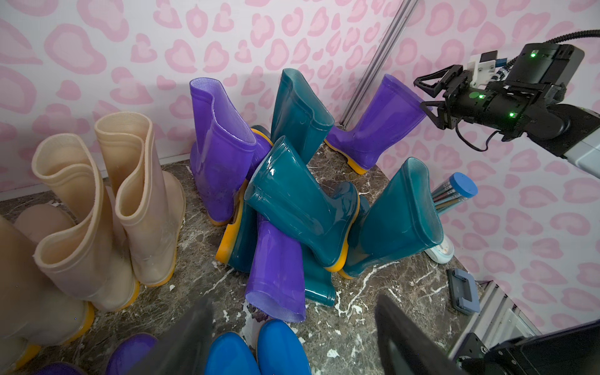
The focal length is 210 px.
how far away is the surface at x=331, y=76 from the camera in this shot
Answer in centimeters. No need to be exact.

70

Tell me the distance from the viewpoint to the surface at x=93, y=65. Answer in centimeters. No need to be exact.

37

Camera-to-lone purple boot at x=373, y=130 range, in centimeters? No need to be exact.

62

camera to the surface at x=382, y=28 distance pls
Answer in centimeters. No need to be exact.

66

